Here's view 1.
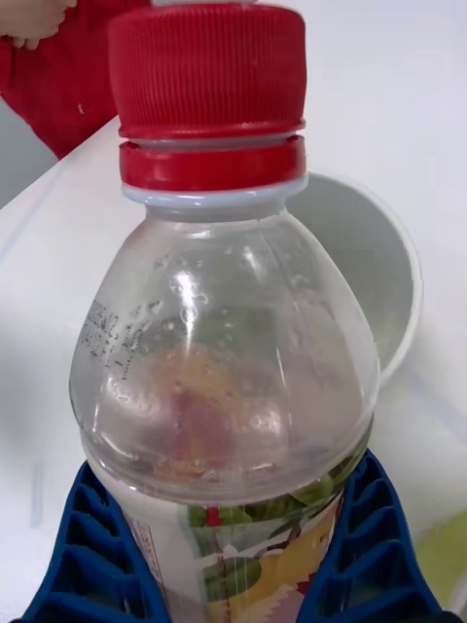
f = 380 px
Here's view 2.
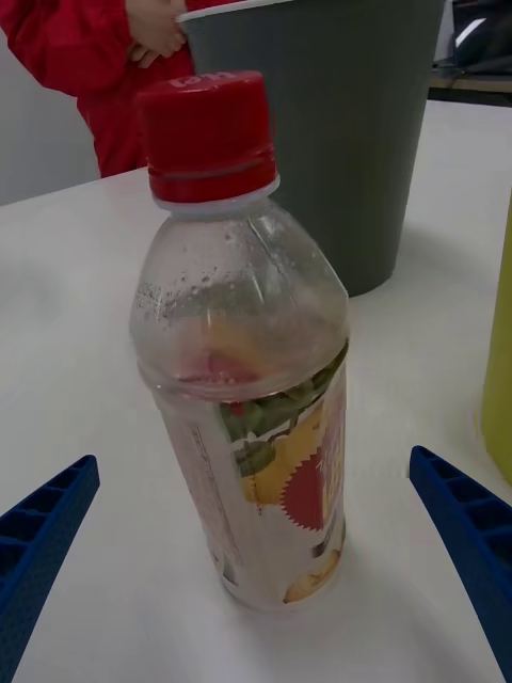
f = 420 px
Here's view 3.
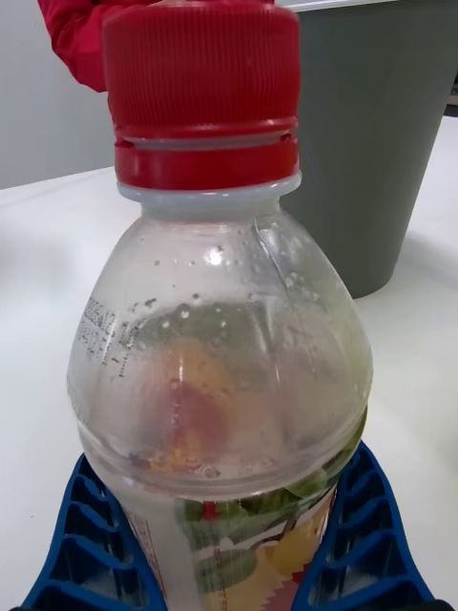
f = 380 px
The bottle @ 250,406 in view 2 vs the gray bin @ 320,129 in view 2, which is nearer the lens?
the bottle
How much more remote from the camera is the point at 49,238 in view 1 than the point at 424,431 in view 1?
26.0 cm
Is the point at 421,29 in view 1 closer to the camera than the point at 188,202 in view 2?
no
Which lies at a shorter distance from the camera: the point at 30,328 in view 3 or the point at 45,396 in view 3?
the point at 45,396 in view 3
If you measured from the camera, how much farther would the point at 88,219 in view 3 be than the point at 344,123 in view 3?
34.3 cm
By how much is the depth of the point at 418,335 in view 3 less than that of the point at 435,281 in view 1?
15.1 cm
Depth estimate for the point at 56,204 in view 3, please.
65.5 cm
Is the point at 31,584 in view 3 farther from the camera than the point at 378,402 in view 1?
no
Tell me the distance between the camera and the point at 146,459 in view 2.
27.0 cm
